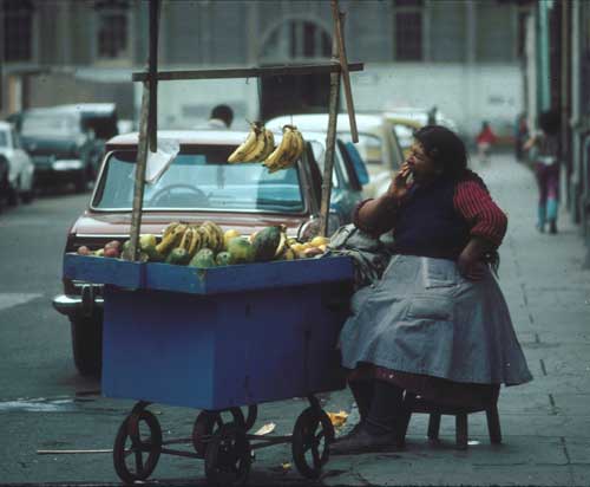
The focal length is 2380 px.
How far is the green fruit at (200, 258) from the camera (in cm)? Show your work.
Endpoints: (188, 263), (216, 263)
Real size ~ 11.2 cm
Size in the image = 216 - 188 = 28 px
Depth = focal length * real size / size in the image = 2380 * 11.2 / 28 = 952.0 cm
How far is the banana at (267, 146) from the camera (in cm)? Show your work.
Endpoints: (268, 129), (263, 161)
Real size ~ 14.7 cm
Size in the image = sqrt((268 - 263)**2 + (161 - 129)**2) = 32 px
Depth = focal length * real size / size in the image = 2380 * 14.7 / 32 = 1093.3 cm
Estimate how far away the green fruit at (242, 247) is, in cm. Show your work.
Endpoints: (240, 235), (240, 263)
Real size ~ 11.6 cm
Size in the image = 263 - 235 = 28 px
Depth = focal length * real size / size in the image = 2380 * 11.6 / 28 = 986.0 cm
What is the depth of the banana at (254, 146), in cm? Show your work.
Endpoints: (254, 125), (254, 163)
Real size ~ 17.5 cm
Size in the image = 163 - 125 = 38 px
Depth = focal length * real size / size in the image = 2380 * 17.5 / 38 = 1096.1 cm
